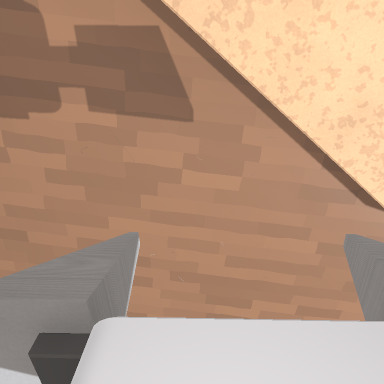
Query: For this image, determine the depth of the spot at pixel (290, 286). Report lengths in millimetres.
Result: 206
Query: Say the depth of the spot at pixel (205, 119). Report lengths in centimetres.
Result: 15.4
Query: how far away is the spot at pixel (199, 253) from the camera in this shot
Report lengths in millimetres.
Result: 199
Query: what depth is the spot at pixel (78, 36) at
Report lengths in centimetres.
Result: 14.0
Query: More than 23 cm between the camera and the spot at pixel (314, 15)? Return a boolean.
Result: False
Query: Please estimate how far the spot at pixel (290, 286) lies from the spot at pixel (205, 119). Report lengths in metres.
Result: 0.122
